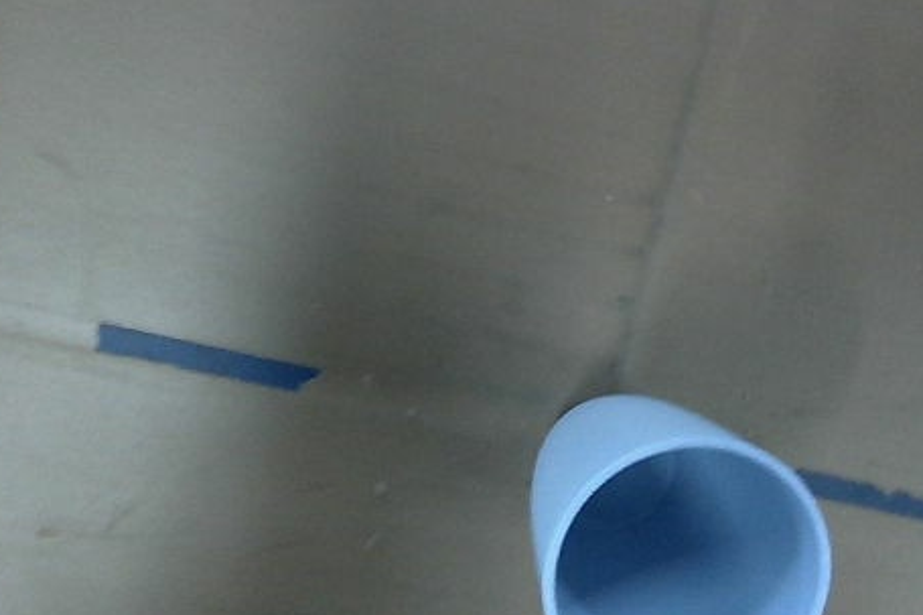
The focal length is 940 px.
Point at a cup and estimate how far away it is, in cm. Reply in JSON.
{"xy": [682, 542], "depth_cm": 32.6}
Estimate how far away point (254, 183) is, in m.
0.320
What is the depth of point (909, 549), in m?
0.375
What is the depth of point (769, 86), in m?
0.339
